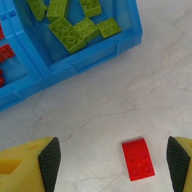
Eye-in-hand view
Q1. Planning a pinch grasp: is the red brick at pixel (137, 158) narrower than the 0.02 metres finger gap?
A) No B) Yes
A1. A

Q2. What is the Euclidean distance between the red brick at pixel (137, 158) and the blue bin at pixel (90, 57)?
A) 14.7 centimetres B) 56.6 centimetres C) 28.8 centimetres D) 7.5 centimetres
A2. A

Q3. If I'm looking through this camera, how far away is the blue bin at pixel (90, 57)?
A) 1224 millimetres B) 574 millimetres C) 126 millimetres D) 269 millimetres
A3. D

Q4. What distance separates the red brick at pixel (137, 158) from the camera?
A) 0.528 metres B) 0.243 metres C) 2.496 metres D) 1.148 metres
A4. B

